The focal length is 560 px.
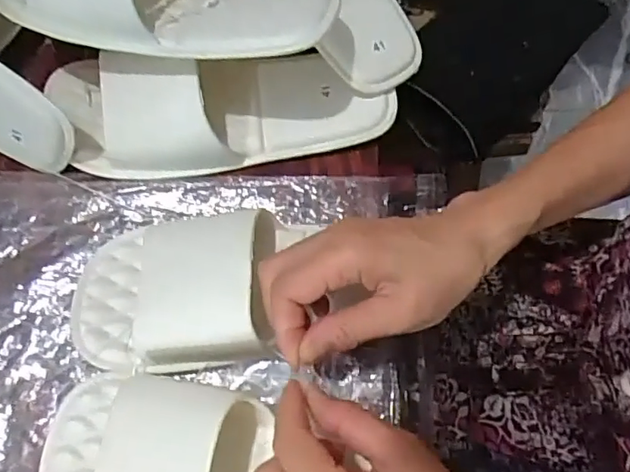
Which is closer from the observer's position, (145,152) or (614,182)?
(614,182)

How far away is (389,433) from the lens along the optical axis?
0.264 metres

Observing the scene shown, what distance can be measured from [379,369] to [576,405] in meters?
0.134

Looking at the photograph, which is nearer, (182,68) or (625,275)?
(625,275)

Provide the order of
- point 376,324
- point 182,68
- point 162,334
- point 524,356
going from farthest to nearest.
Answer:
1. point 524,356
2. point 182,68
3. point 162,334
4. point 376,324

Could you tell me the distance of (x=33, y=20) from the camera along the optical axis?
35.9 centimetres

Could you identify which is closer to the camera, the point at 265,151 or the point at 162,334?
the point at 162,334

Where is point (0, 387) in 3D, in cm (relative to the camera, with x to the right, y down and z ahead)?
(-19.9, 9.6, 35.2)

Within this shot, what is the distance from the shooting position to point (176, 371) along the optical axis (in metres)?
0.345

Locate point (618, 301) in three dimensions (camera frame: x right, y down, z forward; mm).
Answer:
(171, 37, 315)

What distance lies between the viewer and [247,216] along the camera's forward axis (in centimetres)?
34.5

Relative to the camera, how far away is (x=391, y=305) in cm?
28.9

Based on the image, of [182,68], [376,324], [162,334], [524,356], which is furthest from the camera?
[524,356]

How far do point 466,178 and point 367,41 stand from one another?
0.148m

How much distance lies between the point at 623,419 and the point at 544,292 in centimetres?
14.8

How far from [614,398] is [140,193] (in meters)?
0.322

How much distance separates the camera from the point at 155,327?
323mm

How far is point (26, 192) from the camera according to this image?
400 mm

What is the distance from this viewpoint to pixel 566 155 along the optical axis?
338 mm

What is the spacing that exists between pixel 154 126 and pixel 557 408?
33.0cm

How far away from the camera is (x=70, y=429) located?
0.319 m

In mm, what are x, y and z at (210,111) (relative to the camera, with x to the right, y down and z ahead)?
(-77, -92, 411)

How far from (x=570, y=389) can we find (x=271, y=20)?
1.027 feet
